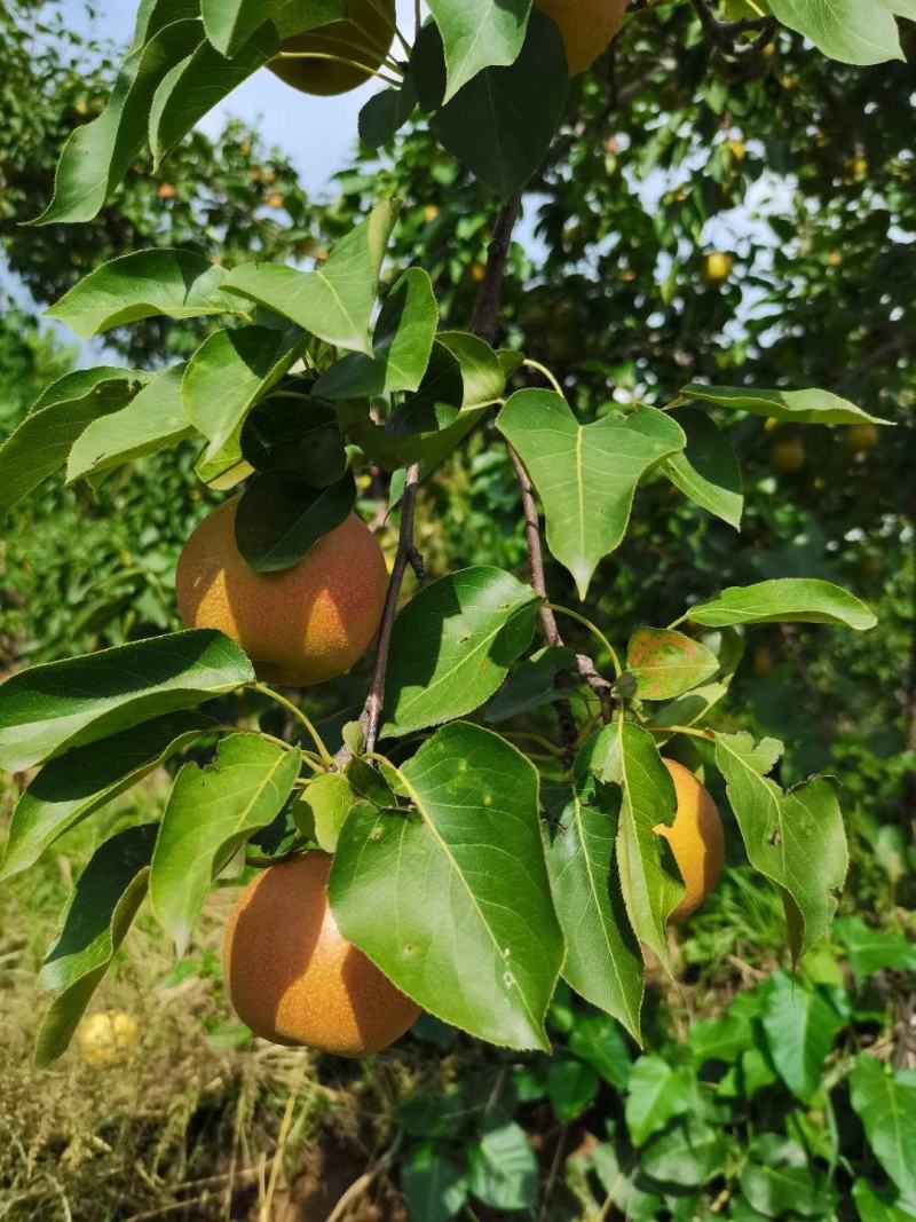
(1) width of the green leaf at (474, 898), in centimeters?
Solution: 7.3 cm.
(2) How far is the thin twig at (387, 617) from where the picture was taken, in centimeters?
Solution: 57.3 cm.
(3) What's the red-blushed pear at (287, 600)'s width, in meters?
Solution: 0.084 m.
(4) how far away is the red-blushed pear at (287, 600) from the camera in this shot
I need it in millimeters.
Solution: 565 mm.
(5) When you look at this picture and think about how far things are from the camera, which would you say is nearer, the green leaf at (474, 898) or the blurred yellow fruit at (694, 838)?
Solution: The green leaf.
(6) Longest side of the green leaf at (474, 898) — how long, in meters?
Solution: 0.105 m.
